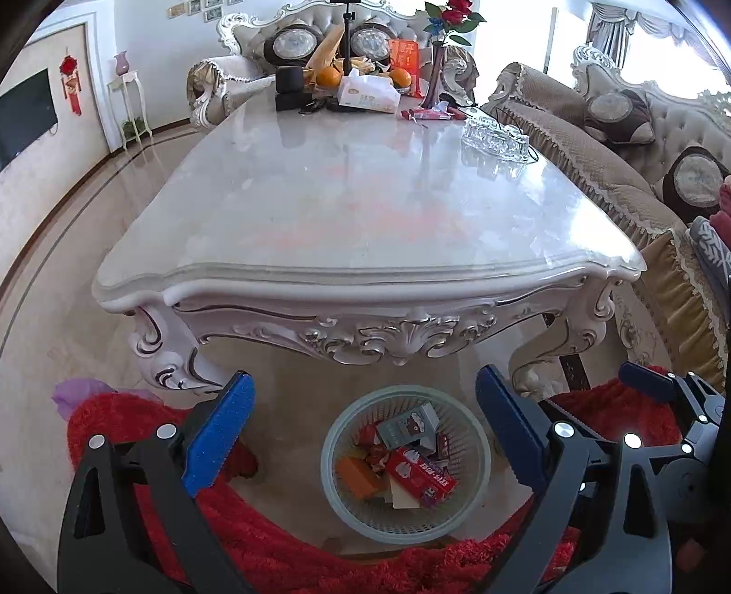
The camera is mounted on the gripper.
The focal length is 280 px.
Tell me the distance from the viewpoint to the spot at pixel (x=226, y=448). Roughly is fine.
approx. 3 inches

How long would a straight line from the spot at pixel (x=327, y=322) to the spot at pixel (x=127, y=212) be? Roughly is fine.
approx. 75 inches

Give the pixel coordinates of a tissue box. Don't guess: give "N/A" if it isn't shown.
(x=367, y=92)

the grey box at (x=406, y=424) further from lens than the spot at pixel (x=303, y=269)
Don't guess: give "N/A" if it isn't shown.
yes

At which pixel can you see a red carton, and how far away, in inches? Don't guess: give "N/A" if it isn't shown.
(x=422, y=472), 14 inches

